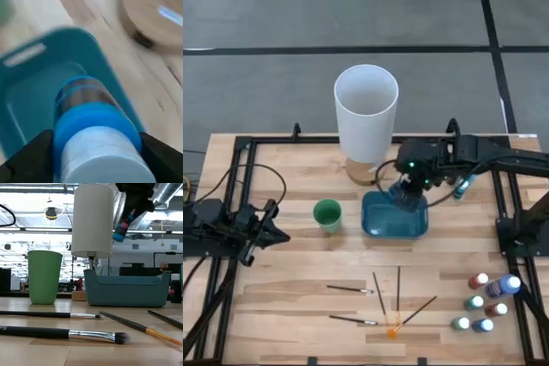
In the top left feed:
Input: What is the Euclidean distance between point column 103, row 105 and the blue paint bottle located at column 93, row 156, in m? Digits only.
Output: 0.03
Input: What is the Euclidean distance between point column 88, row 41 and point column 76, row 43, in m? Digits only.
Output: 0.02
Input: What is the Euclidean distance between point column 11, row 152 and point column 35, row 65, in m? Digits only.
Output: 0.11
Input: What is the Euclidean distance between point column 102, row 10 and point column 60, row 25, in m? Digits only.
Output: 0.06
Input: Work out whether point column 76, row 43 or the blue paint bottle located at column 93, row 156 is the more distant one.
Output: point column 76, row 43
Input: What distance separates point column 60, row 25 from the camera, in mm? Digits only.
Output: 357
